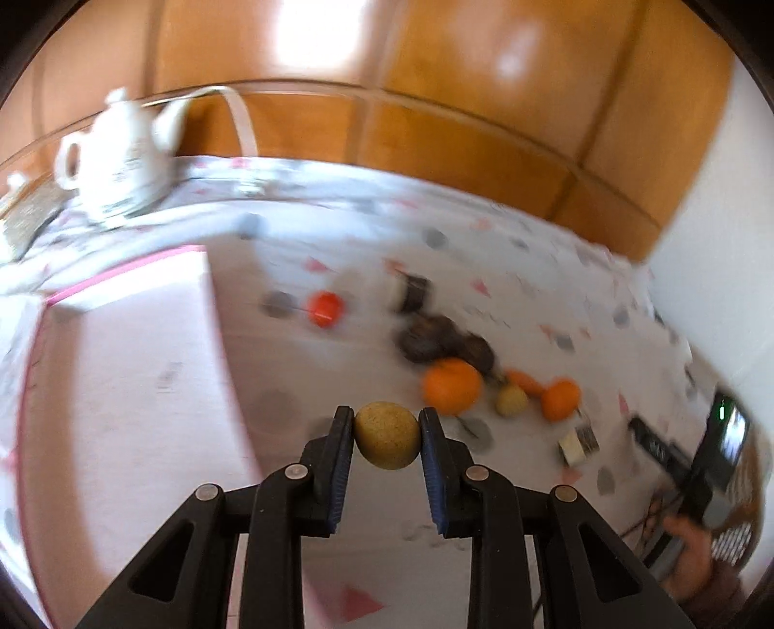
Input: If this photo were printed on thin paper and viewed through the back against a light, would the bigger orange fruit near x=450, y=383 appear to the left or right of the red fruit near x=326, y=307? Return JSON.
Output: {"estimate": "left"}
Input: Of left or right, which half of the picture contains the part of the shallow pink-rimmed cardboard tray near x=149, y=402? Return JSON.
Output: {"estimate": "left"}
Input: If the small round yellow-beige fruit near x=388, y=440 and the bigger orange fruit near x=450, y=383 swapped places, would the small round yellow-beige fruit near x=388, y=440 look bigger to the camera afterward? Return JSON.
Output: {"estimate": "no"}
